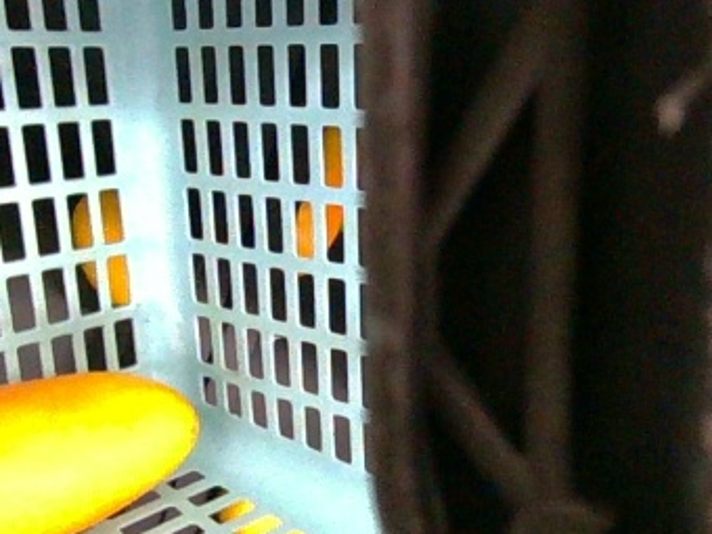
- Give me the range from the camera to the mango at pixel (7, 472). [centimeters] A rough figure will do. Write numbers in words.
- Twenty-seven centimetres.
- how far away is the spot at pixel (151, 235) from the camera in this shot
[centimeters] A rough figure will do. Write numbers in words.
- Thirty-five centimetres.
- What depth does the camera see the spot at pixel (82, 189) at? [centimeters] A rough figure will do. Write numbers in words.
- Thirty-two centimetres.
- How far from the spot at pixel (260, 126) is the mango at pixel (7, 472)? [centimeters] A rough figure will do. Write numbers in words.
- Fifteen centimetres.
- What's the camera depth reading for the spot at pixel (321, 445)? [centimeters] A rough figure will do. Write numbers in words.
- Thirty-three centimetres.
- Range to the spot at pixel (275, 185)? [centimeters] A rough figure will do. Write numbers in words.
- Thirty-one centimetres.
